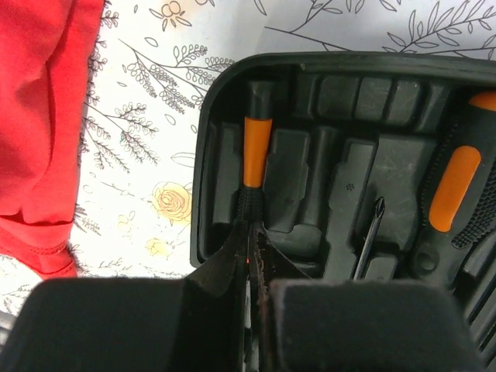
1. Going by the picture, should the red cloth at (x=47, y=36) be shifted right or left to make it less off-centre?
Right.
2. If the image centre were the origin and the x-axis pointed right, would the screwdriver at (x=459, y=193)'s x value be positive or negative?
Positive.
